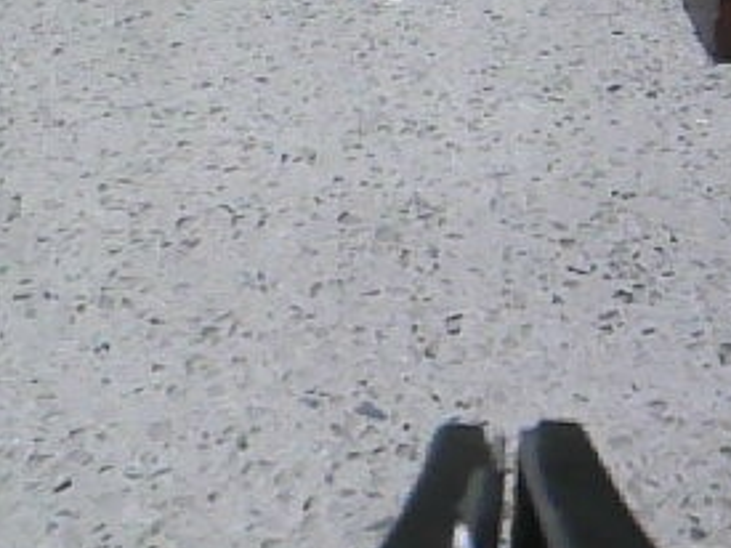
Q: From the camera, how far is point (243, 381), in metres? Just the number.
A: 0.203
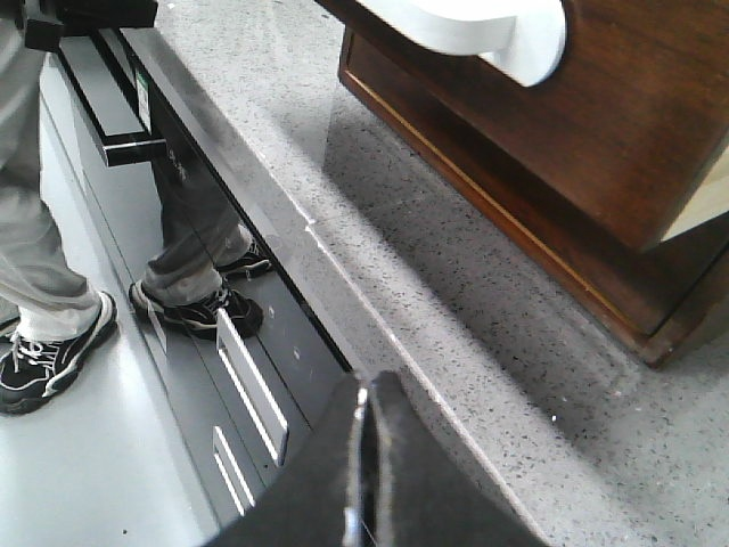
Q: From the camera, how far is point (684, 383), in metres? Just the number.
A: 0.300
